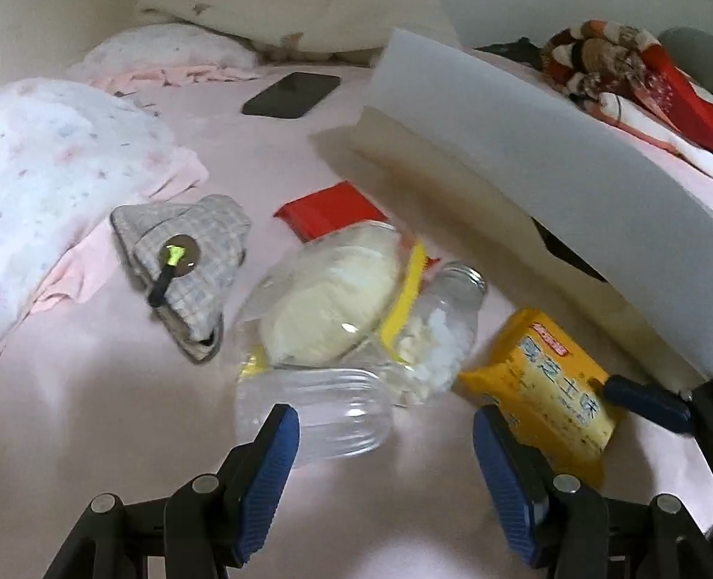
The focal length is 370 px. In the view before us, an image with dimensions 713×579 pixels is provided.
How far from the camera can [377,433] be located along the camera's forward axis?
14.6cm

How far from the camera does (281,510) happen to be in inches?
5.25

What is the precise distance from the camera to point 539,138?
154mm

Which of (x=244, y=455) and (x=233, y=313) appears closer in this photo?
(x=244, y=455)

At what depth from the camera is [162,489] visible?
13.1 centimetres

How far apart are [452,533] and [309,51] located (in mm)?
656

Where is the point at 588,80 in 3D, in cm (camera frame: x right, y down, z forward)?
(49.9, -48.4, 60.7)

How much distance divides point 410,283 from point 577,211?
90mm

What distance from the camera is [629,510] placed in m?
0.056

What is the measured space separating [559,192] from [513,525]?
0.493 feet

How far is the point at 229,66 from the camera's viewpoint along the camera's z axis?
1.603 ft

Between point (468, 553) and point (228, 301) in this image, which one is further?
point (228, 301)

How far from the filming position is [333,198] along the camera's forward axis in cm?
25.7

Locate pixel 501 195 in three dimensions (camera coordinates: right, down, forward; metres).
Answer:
(0.078, -0.052, 0.186)

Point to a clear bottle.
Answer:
(326, 409)

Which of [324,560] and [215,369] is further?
[215,369]

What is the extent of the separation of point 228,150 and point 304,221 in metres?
0.159

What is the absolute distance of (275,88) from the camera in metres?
0.449
